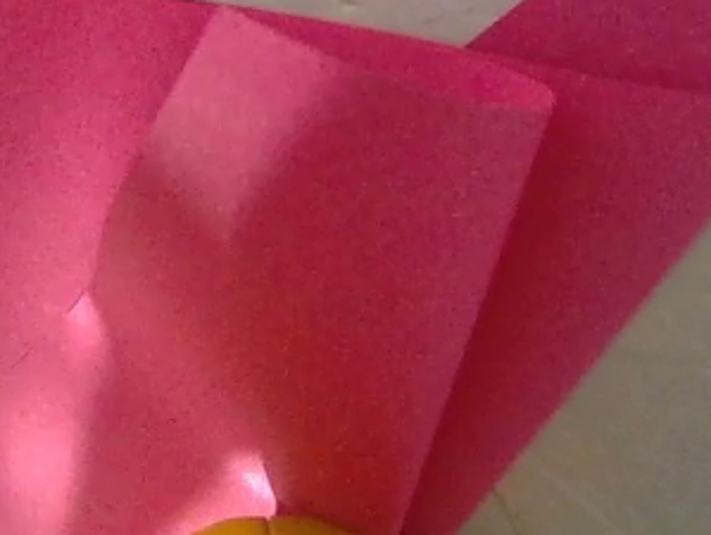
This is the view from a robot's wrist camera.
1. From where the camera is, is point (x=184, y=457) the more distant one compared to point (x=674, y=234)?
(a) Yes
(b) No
a
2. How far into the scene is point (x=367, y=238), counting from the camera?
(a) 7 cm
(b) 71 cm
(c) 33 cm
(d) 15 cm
a
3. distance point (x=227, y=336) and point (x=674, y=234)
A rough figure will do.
4 cm
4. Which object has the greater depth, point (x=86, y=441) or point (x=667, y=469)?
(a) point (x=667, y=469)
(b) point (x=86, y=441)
b
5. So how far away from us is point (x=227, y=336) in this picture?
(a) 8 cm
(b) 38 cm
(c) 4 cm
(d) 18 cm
a
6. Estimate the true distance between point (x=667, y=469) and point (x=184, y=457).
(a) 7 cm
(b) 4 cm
b
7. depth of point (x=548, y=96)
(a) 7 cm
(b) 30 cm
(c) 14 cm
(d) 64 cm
a
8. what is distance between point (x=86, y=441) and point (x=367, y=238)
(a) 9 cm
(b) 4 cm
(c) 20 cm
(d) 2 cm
b
